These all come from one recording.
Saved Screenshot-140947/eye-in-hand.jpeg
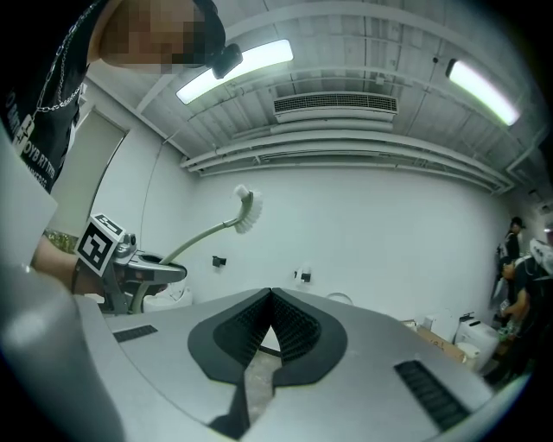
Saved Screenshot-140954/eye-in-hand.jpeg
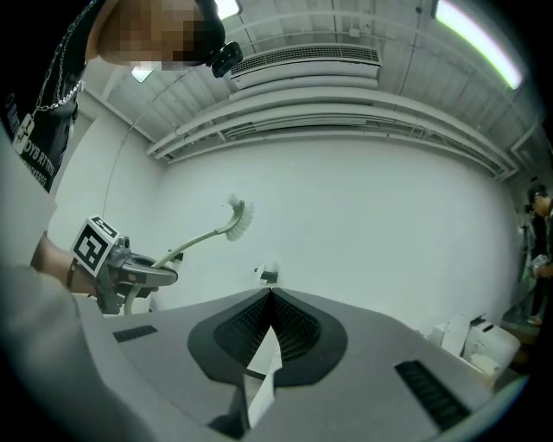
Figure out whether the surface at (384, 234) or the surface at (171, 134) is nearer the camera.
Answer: The surface at (384, 234).
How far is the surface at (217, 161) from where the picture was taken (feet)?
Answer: About 4.9 feet.
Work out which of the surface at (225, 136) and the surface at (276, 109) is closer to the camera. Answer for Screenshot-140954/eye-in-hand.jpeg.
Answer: The surface at (276, 109).
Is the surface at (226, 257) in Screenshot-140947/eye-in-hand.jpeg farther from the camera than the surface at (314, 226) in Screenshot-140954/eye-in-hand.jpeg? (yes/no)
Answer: Yes.
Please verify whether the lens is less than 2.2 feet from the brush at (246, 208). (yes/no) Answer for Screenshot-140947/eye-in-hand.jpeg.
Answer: Yes.
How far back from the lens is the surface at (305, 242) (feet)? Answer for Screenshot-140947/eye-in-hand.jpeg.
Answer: About 4.5 feet.
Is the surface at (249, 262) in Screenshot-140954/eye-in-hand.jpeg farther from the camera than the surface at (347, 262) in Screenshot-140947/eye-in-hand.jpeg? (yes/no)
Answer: No.
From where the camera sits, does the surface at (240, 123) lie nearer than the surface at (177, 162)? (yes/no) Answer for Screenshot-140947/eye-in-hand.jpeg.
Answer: Yes.
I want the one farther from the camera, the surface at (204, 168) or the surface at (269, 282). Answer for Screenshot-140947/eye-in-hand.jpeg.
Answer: The surface at (204, 168).
